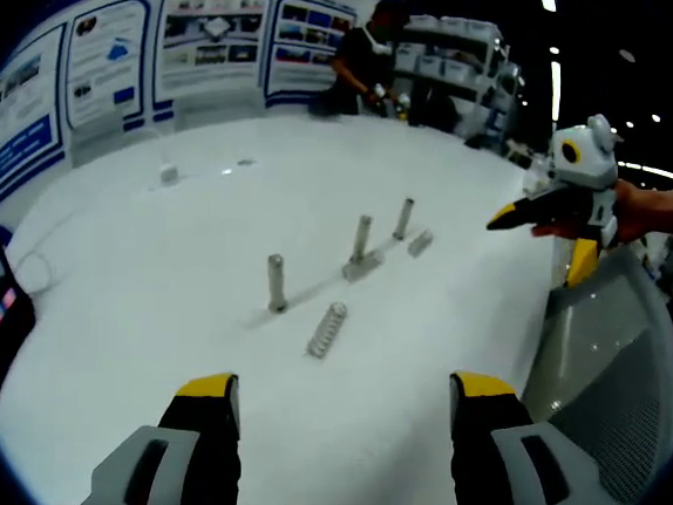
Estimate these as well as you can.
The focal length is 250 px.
For this image, determine the depth of the surface at 434,293.
Roughly 0.26 metres from the viewpoint.

For this image, determine the depth of the surface at 244,68.
Roughly 1.59 metres from the viewpoint.

For this image, determine the depth of the surface at 490,111.
Roughly 2.28 metres from the viewpoint.

For this image, determine the depth of the surface at 346,320.
Roughly 0.22 metres from the viewpoint.

For this image, determine the depth of the surface at 290,335.
Roughly 0.20 metres from the viewpoint.

For this image, determine the depth of the surface at 165,230.
Roughly 0.28 metres from the viewpoint.

Find the distance between the surface at 501,291 and the camera.
I'd say 0.27 metres.

